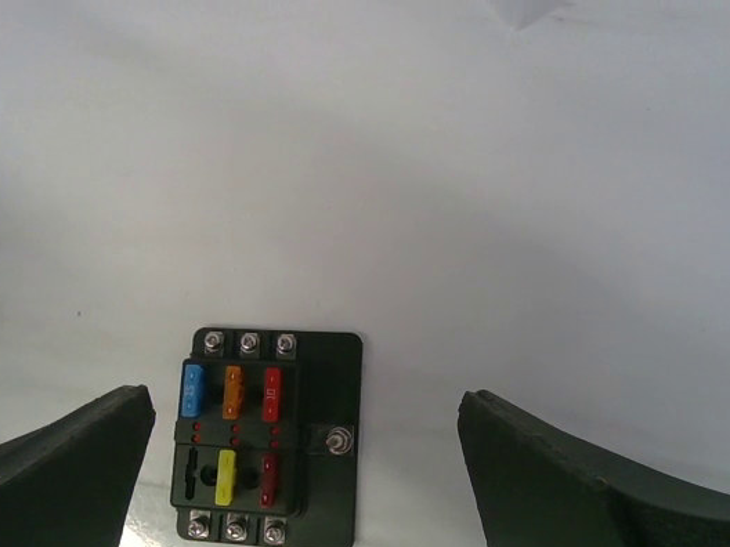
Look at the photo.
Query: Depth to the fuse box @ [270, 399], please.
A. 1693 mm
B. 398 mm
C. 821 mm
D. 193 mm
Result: D.
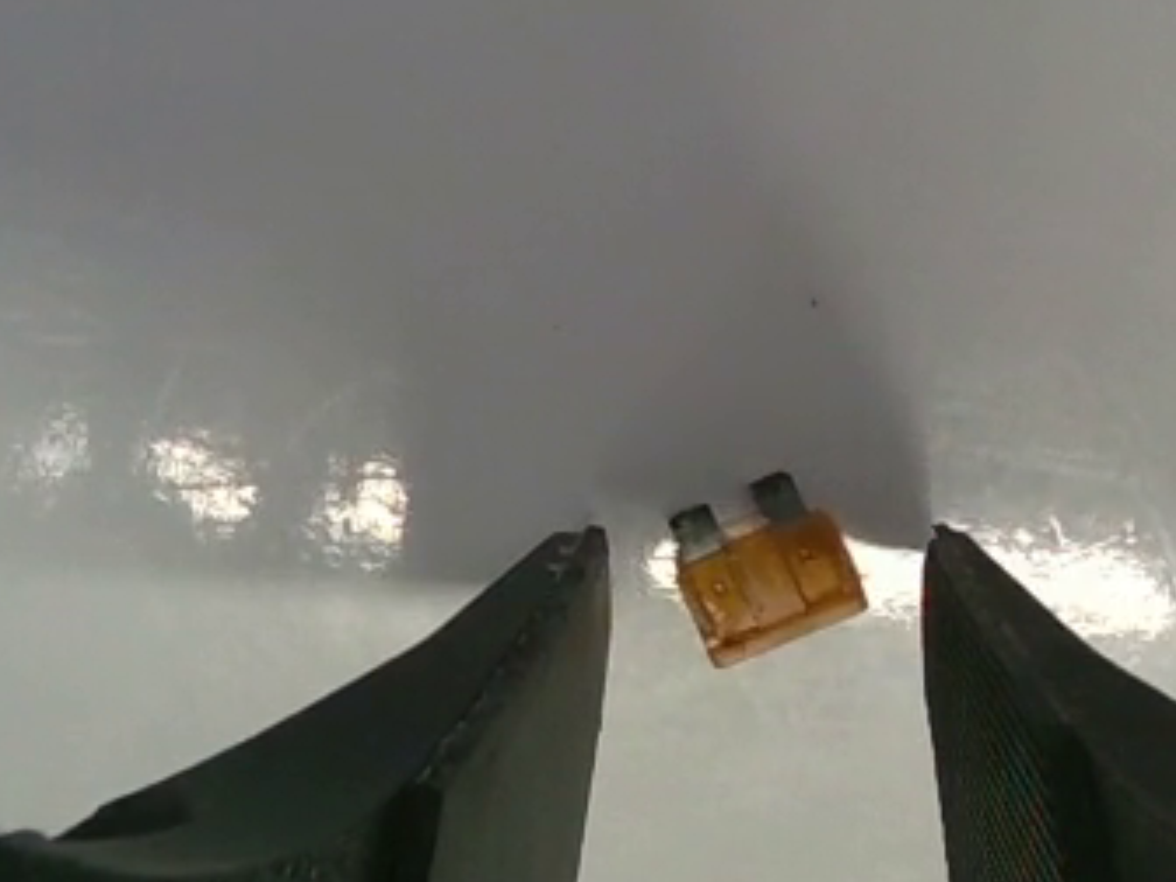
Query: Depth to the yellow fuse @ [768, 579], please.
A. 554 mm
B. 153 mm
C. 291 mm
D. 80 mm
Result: B.
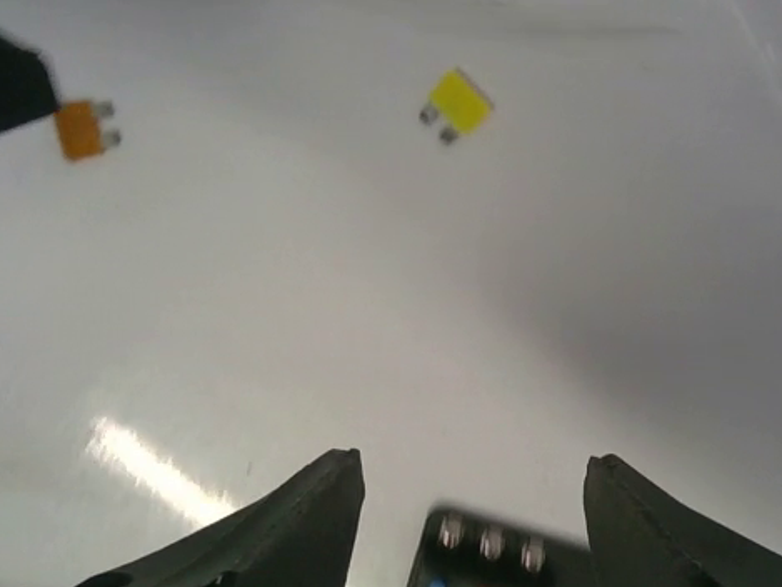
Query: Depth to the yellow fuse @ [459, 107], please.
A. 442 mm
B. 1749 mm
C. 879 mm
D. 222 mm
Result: D.
